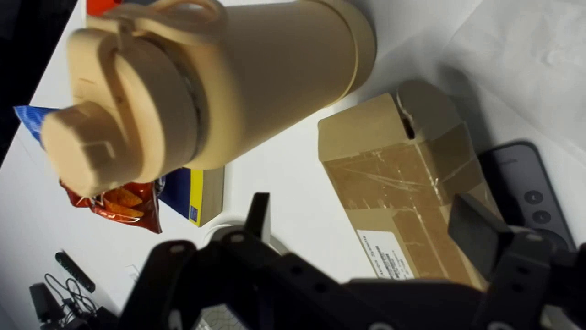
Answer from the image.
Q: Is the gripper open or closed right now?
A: The gripper is open.
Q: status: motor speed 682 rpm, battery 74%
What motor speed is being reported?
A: 682 rpm
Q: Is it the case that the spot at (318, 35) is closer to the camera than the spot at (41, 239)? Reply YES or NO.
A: YES
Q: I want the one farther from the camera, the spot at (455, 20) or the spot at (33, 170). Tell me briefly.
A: The spot at (33, 170), I'd say.
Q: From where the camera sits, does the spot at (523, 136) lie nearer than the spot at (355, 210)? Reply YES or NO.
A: YES
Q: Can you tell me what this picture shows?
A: A robot gripper's dark fingers reach over a white surface holding a beige bottle, a taped cardboard box, a dark phone-like device, snack packaging and some cables.
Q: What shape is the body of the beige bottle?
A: It's a cylinder.
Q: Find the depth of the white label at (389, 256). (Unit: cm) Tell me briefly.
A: 32.5 centimeters from the camera.
